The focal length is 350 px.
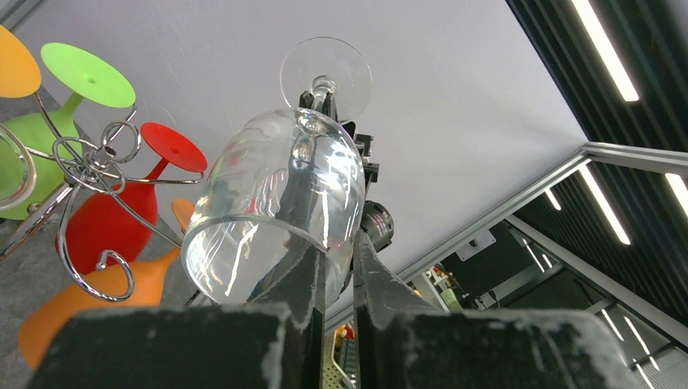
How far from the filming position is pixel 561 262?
4.464 metres

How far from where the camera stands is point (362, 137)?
379 millimetres

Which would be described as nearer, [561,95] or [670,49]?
[561,95]

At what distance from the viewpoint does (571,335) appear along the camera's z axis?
32mm

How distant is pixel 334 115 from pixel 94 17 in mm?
846

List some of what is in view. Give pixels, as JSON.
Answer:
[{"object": "clear wine glass", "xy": [276, 194]}, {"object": "wine glass rack", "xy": [93, 162]}]

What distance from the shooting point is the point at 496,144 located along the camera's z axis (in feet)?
2.695

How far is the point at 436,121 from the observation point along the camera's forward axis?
2.671 ft

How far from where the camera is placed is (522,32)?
763mm

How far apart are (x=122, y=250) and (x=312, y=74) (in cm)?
27.8

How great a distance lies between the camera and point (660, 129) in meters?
2.120

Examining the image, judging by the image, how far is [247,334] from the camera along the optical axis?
0.032 metres

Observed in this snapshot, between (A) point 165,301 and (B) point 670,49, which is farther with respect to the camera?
(B) point 670,49

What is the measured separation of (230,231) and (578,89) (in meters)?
3.137

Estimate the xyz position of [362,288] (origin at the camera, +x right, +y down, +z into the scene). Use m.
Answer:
(0.003, 0.023, 0.088)

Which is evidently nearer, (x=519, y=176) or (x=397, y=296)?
(x=397, y=296)

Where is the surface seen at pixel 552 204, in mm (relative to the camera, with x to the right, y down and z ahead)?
(2586, 115, 4449)

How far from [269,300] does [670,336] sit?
4.505 metres
